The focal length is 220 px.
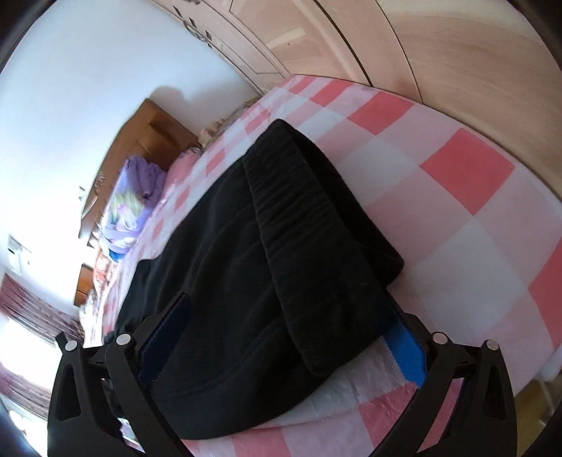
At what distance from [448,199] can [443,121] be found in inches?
3.06

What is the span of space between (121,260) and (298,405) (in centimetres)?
171.2

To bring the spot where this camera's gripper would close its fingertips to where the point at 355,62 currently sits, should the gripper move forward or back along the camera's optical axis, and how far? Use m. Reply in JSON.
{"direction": "forward", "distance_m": 0.057}

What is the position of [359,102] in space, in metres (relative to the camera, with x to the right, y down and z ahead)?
(0.086, -0.147, 0.201)

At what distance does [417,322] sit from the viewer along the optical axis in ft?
0.24

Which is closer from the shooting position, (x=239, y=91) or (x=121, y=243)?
(x=121, y=243)

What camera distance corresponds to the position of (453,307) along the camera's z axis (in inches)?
3.18

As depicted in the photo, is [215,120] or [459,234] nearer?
[459,234]

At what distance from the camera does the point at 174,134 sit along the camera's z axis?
4.620 ft

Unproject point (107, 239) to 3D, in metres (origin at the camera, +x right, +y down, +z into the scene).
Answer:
(-1.247, 0.045, 1.169)

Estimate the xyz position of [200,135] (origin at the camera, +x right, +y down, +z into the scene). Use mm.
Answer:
(-670, -791, 1541)

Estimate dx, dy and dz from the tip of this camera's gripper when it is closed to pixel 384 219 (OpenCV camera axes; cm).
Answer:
(6.5, -4.5, 0.1)

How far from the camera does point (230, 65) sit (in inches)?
46.40

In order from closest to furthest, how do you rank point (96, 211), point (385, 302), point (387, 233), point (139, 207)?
point (385, 302) < point (387, 233) < point (139, 207) < point (96, 211)

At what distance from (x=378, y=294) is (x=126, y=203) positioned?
1427 mm

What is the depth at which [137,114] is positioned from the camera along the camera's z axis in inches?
47.43

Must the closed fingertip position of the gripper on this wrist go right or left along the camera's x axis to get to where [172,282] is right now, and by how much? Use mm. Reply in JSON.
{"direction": "left", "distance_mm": 135}

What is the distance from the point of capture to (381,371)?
89 millimetres

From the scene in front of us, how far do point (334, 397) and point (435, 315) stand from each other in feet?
0.24

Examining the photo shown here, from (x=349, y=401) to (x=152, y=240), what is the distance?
19.93 inches

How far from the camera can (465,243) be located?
89mm

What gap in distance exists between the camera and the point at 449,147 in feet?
0.37

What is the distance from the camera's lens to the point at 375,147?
160 mm

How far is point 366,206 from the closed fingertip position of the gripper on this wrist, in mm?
81

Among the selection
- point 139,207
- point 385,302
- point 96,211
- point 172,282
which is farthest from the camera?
point 96,211

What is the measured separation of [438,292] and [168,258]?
0.29m

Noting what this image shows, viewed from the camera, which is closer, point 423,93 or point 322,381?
point 322,381
